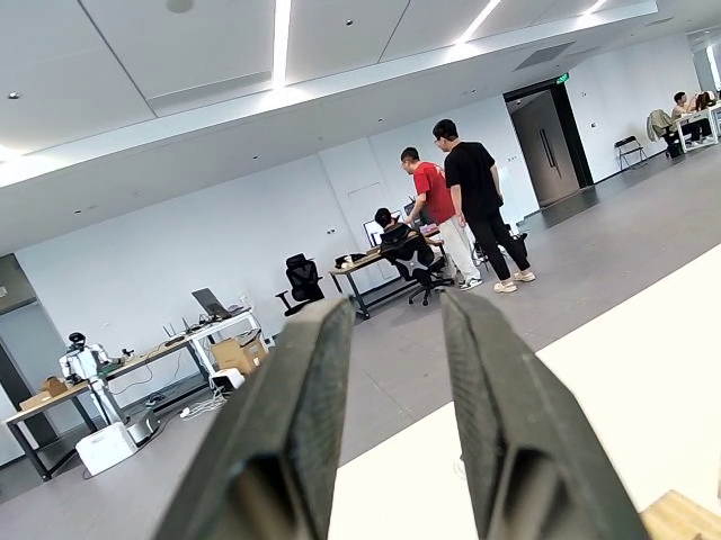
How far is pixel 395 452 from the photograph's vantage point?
1.406 ft

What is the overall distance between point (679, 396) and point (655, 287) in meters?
0.29

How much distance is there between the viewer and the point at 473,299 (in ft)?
0.27

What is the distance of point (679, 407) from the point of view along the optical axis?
326 mm

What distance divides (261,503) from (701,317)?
0.58 meters

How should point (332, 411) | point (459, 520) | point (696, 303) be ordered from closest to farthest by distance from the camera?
point (332, 411)
point (459, 520)
point (696, 303)

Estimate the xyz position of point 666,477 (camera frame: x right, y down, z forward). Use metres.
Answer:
(0.229, 0.151, 0.268)

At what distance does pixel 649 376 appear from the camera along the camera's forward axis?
38.0cm

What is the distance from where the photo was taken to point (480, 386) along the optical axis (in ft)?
0.21

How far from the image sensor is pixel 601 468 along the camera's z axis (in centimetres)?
4.9

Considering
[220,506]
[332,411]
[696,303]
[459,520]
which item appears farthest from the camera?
[696,303]

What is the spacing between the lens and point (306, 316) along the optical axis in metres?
0.08

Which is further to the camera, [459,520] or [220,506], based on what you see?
[459,520]

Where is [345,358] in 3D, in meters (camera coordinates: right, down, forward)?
(-0.008, 0.017, 0.084)

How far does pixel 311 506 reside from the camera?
6.3 centimetres

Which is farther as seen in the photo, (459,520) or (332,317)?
(459,520)

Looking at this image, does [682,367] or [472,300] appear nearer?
[472,300]

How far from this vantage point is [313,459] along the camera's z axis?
0.06 meters

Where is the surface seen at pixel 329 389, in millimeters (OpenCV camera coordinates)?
(-10, 21, 71)

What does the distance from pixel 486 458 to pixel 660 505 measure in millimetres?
286

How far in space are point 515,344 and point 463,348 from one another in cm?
1.1

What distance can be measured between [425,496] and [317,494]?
33.7cm

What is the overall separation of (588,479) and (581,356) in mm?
492
